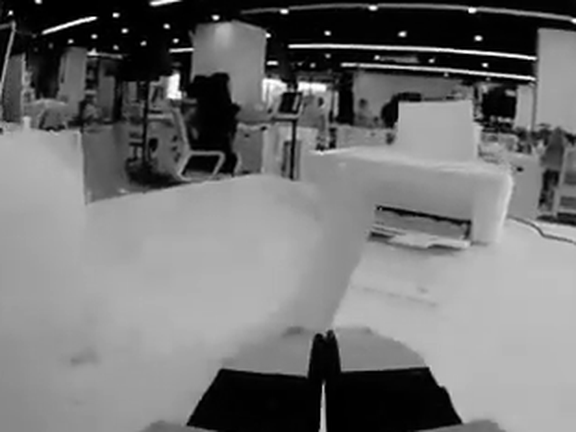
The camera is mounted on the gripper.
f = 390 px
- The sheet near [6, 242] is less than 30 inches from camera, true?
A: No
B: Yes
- B
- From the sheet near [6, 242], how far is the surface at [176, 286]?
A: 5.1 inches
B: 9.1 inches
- B
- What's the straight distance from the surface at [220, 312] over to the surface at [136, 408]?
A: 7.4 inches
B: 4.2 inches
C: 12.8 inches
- A
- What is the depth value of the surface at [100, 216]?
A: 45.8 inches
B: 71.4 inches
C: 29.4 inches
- C
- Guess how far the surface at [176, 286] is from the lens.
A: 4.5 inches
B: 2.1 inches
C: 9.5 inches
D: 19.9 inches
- D
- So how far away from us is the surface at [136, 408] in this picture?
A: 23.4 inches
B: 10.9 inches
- B
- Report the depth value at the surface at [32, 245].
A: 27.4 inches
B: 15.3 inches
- B
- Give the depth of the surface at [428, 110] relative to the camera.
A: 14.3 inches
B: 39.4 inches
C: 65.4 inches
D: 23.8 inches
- B
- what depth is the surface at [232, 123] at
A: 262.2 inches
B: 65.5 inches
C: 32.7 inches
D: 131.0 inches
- D
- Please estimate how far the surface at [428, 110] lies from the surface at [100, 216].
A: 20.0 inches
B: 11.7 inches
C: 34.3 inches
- C
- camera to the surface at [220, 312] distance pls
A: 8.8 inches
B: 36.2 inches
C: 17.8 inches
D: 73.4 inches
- C
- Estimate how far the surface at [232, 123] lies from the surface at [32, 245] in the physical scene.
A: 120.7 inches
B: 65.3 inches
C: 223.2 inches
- A
